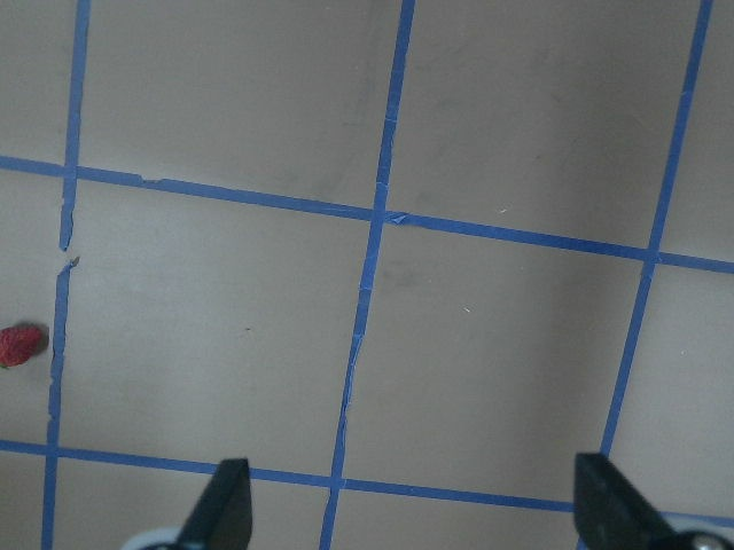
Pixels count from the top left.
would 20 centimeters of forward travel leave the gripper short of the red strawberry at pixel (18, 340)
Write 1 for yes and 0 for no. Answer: 1
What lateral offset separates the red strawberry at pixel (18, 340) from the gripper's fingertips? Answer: Roughly 28.9 centimeters left.
